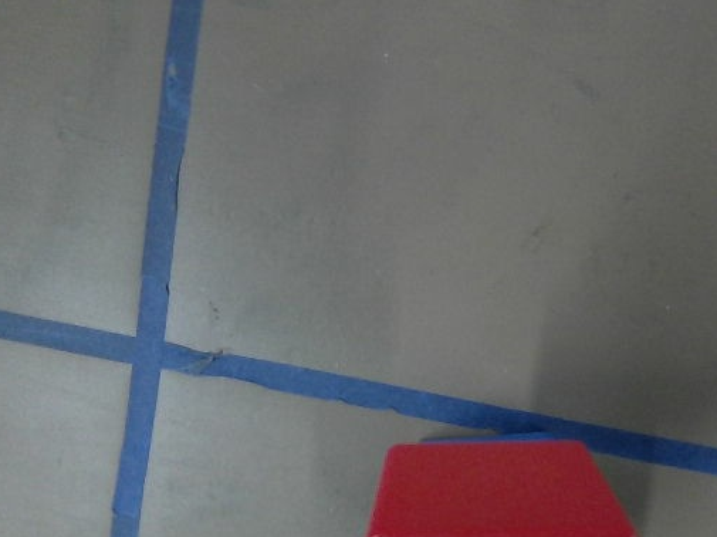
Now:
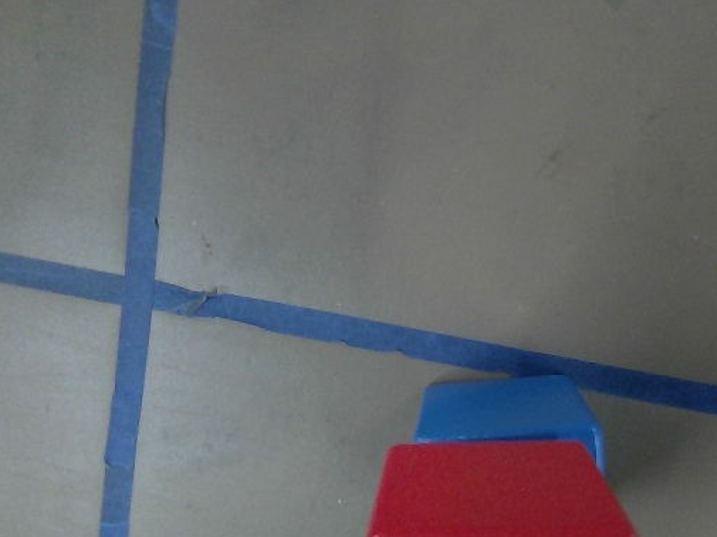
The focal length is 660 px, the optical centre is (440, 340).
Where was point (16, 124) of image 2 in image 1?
[38, 197]
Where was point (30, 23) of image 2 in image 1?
[54, 106]
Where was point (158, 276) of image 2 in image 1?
[167, 337]
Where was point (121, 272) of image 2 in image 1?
[133, 333]
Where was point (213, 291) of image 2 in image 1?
[219, 352]
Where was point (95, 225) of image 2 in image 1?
[110, 290]
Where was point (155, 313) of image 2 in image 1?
[164, 372]
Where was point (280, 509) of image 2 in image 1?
out of view
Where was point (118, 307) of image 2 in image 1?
[129, 366]
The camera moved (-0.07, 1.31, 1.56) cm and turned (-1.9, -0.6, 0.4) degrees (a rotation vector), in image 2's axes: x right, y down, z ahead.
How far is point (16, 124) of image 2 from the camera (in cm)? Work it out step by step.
Match in image 1: (38, 197)
Lens distortion: small
Without the rotation = (38, 197) rotated by (1.9, 0.6, -0.4) degrees = (43, 178)
Parallax in y = 178 - 124 = 54 px
Pixels from centre = 178 - 340 = -162 px
Depth = (focal length * move down - pixels from centre * move ahead) / parallax = (660 * 1.31 - (-162) * 1.56) / 54 = (864.6 - (-252.72)) / 54 = 1117.32 / 54 = 20.7 cm
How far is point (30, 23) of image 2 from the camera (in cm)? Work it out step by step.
Match in image 1: (54, 106)
Lens distortion: small
Without the rotation = (54, 106) rotated by (1.9, 0.6, -0.4) degrees = (57, 85)
Parallax in y = 85 - 23 = 62 px
Pixels from centre = 85 - 340 = -255 px
Depth = (focal length * move down - pixels from centre * move ahead) / parallax = (660 * 1.31 - (-255) * 1.56) / 62 = (864.6 - (-397.8)) / 62 = 1262.4 / 62 = 20.4 cm
